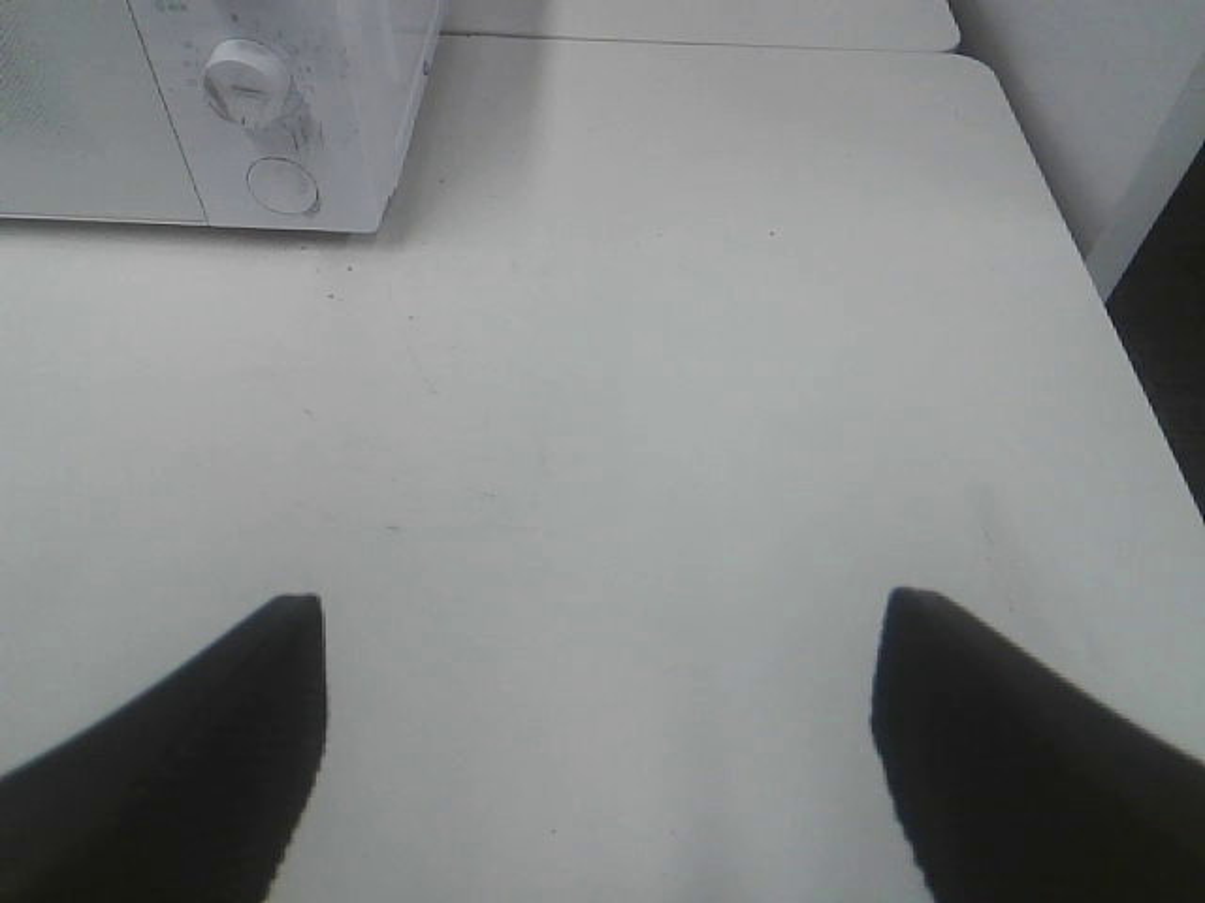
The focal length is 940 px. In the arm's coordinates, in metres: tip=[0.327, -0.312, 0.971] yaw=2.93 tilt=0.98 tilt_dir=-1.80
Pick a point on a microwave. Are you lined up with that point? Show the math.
Microwave: at (209, 113)
Where the gripper would land if it went straight down: below the picture
Error right in the picture ≈ -0.177 m
Error up in the picture ≈ 0.344 m
Picture right, in the arm's axes = (cos(yaw), sin(yaw)) = (cos(2.93), sin(2.93)) = (-0.978, 0.210)
Picture up, in the arm's axes = (-sin(yaw), cos(yaw)) = (-0.210, -0.978)
Move = error right × picture right + error up × picture up = -0.177 × (-0.978, 0.210) + 0.344 × (-0.210, -0.978) = (0.101, -0.374) m
Target = tip + move = (0.327, -0.312) + (0.101, -0.374) = (0.428, -0.686) m
Length of the move = √(0.101² + (-0.374)²) = 0.387 m
Lined up (within 0.02 m)? 0.387 ≥ 0.02, so no
